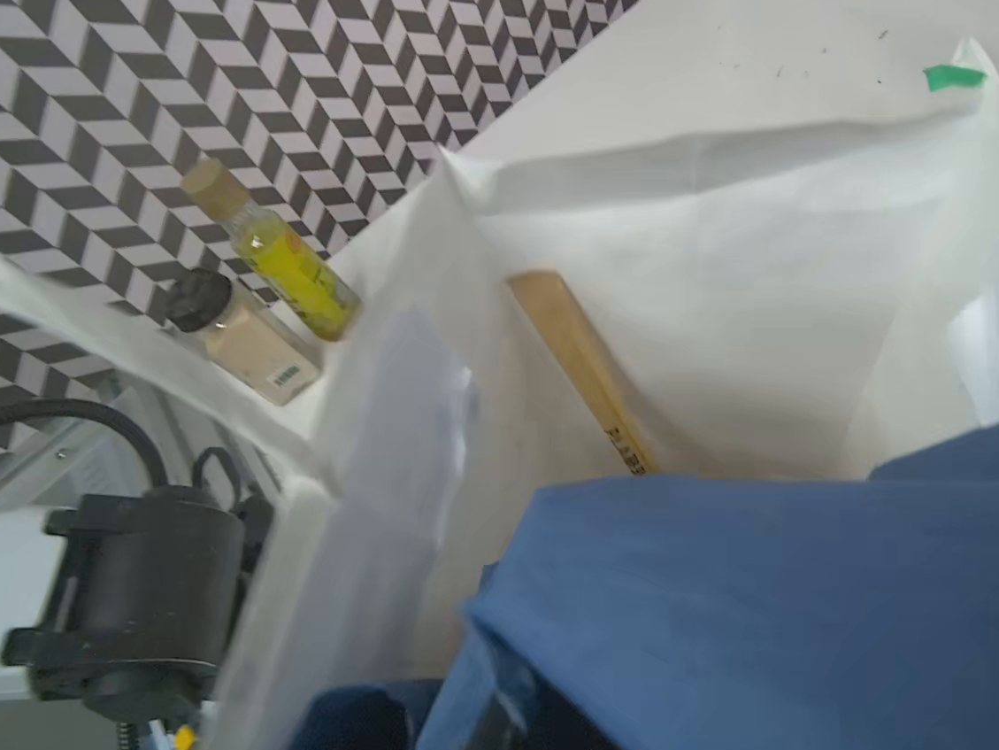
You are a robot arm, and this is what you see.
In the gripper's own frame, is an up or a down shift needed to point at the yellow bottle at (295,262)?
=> down
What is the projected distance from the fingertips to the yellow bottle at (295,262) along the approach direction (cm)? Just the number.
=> 33.9
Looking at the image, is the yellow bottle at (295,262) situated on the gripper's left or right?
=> left
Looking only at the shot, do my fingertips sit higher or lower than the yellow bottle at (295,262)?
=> lower
